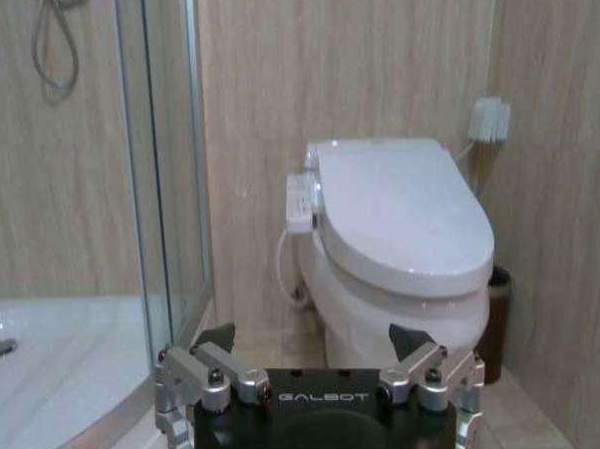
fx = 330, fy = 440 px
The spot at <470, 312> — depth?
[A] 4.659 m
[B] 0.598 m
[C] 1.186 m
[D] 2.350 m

B

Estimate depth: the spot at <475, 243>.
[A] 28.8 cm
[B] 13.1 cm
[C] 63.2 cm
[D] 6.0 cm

C

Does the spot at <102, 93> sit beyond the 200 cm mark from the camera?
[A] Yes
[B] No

B

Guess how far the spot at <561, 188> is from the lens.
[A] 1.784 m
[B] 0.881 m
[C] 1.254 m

B

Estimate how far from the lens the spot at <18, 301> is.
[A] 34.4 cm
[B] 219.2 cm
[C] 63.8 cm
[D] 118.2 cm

D

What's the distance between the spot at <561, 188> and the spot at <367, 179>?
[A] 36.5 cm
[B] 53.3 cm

B

